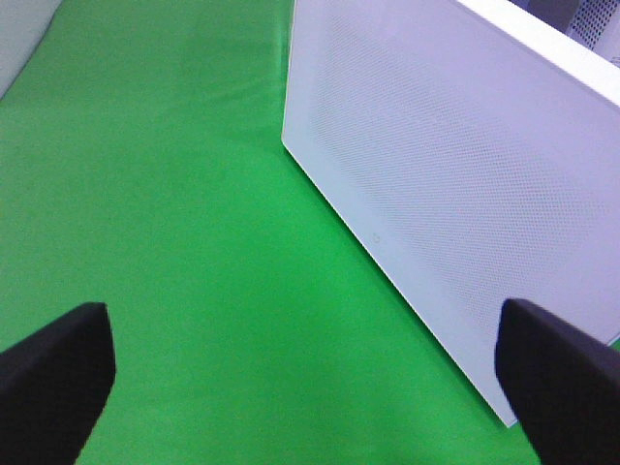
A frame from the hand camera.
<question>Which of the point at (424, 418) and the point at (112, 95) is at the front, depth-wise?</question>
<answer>The point at (424, 418)</answer>
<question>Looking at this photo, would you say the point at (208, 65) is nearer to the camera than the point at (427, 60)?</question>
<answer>Nope</answer>
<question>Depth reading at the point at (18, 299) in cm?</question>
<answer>41.8 cm</answer>
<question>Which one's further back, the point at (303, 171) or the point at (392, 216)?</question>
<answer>The point at (303, 171)</answer>
